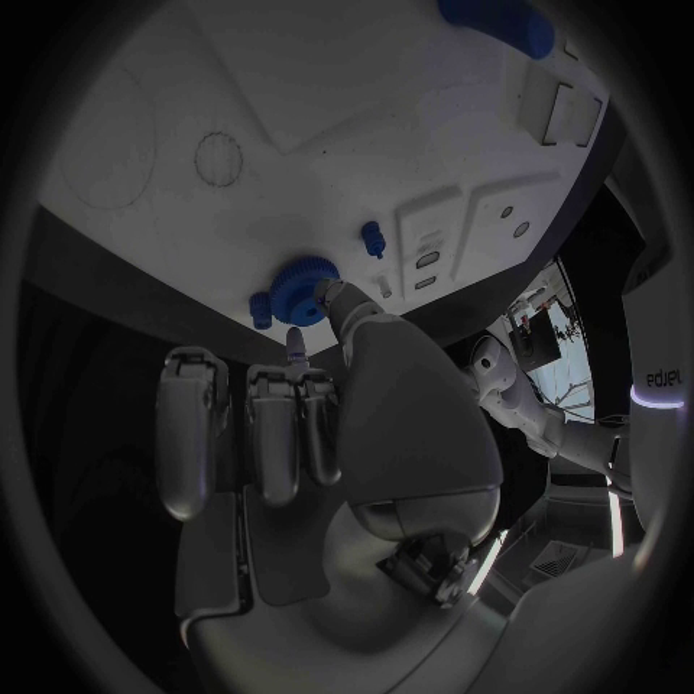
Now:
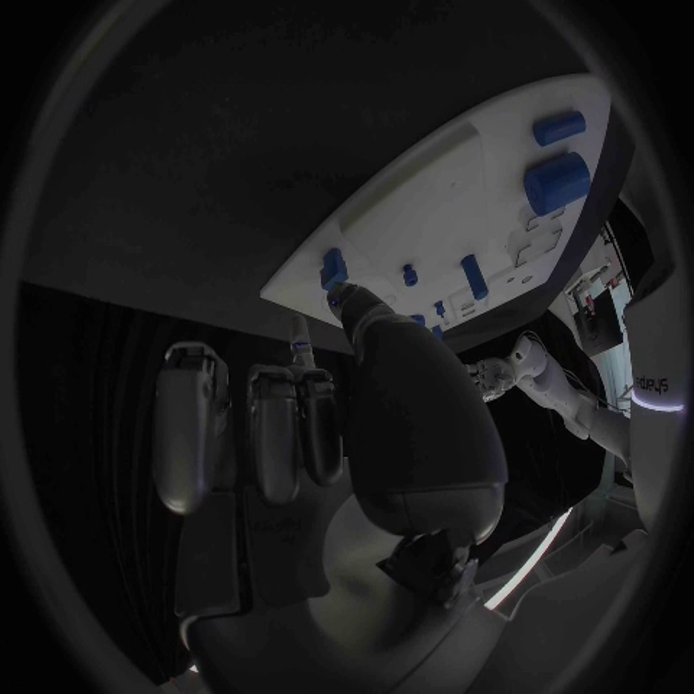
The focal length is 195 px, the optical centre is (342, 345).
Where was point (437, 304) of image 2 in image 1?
[367, 227]
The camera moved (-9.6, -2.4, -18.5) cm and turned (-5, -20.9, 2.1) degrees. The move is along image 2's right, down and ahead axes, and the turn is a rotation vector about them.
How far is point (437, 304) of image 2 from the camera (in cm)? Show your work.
Same point in image 1: (367, 227)
Lens distortion: too large to triangulate
Depth by eye: about 29.0 cm
